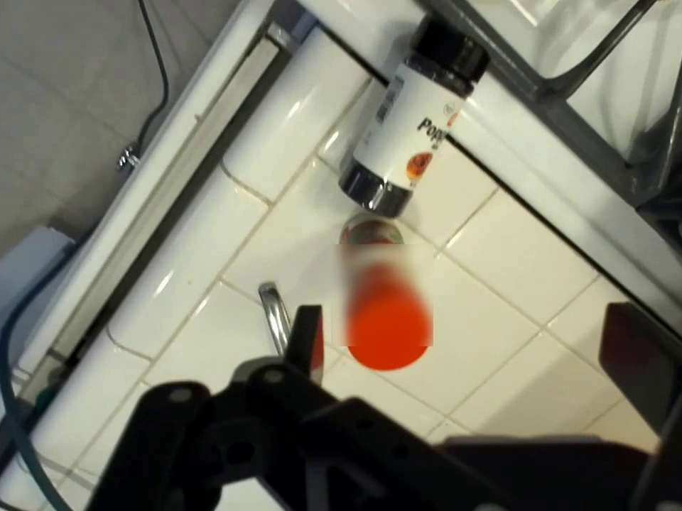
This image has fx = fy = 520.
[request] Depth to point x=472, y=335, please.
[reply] 39.6 centimeters
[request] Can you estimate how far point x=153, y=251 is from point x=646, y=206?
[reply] 35.4 centimeters
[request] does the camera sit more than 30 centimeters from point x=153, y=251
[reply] yes
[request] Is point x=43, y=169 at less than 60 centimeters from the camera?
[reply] no
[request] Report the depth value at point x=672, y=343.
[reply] 12.4 centimeters
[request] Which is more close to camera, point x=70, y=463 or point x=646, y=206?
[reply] point x=646, y=206
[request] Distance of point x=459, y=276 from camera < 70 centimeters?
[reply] yes
